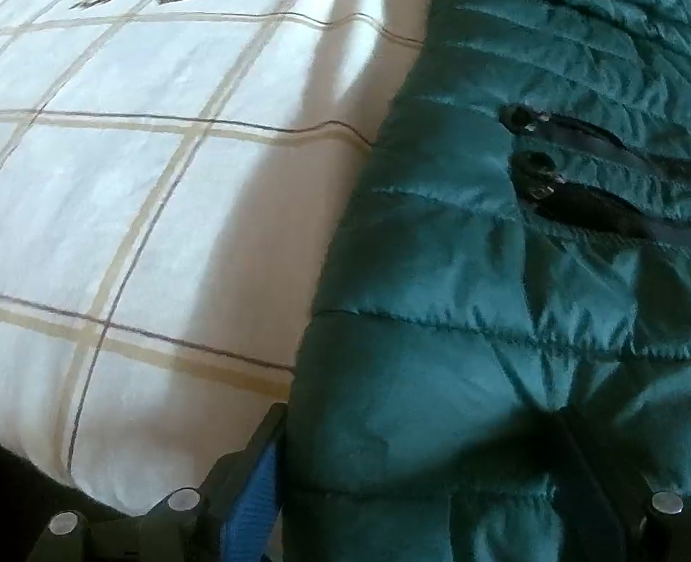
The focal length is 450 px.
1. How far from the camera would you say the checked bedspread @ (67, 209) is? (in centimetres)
Approximately 15.6cm.
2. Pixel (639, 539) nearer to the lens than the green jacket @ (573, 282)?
Yes.
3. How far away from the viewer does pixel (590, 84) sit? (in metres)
Approximately 0.175m.
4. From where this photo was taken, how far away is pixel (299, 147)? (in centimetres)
Approximately 17.3cm.
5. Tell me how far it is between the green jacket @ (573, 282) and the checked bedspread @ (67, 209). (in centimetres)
Approximately 18.7cm.
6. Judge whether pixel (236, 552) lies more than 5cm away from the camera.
Yes.
